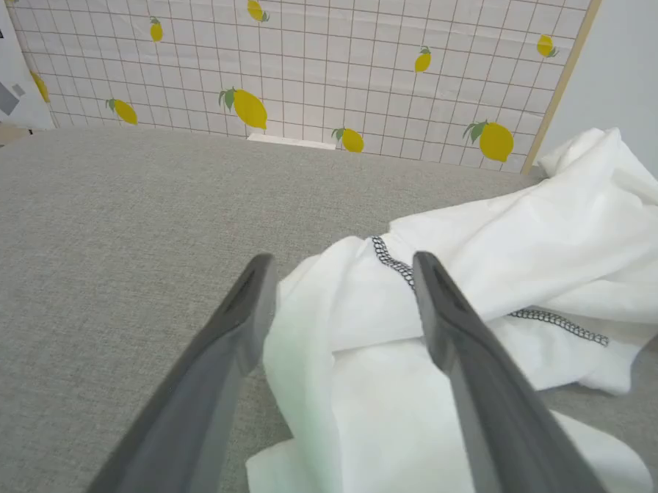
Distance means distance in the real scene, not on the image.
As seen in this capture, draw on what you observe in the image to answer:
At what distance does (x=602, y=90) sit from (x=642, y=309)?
0.99m

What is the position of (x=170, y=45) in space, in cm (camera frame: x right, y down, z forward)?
(-36.4, -46.4, 81.0)

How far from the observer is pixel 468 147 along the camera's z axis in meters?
0.86

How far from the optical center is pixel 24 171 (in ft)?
1.03

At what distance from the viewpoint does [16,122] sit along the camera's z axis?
997mm

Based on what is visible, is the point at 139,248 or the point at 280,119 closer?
the point at 139,248

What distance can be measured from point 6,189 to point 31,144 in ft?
0.34

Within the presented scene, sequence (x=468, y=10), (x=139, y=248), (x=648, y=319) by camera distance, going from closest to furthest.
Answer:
(x=648, y=319), (x=139, y=248), (x=468, y=10)

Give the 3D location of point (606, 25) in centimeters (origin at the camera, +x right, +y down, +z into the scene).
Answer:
(64.7, -51.7, 80.3)

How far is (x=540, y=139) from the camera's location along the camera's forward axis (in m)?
0.82

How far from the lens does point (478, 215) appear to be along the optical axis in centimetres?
25.7

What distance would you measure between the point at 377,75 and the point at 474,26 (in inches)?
8.34

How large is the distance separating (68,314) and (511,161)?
91.5 centimetres

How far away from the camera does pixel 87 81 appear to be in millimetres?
892

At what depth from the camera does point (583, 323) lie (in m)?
0.20

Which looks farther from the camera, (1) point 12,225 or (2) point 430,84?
(2) point 430,84

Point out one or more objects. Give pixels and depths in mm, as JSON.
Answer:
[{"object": "garment", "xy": [597, 236], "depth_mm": 251}]

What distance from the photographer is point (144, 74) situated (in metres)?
0.86
